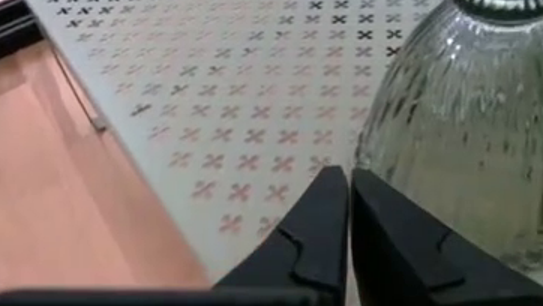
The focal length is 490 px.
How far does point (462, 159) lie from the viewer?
116 millimetres

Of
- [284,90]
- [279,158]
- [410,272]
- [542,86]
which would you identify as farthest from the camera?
[284,90]

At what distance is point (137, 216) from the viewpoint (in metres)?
0.326

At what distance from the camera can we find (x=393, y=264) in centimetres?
7.1

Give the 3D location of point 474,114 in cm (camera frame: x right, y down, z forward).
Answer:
(4.8, -0.9, 11.2)

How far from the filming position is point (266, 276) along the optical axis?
0.063 meters

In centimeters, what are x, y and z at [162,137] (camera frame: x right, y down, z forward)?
(-3.7, -0.6, 16.9)

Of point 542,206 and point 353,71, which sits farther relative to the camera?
point 353,71

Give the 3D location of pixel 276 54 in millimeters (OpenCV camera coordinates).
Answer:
(2, -38, 187)

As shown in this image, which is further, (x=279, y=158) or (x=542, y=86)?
(x=279, y=158)

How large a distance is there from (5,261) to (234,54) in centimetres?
22.3

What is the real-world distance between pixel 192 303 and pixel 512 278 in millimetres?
44

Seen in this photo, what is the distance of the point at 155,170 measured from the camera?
0.160 meters

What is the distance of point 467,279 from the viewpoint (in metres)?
0.061

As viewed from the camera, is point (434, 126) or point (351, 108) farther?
point (351, 108)

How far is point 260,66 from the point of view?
0.184 m

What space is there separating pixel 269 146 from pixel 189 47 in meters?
0.070

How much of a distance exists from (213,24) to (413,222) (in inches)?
6.10

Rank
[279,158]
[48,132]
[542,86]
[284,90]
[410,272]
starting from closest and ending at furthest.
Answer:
[410,272] → [542,86] → [279,158] → [284,90] → [48,132]

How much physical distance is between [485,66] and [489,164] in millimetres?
24

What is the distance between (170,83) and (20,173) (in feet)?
0.768

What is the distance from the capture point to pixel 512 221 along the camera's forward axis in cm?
11.8

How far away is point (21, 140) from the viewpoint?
1.292ft
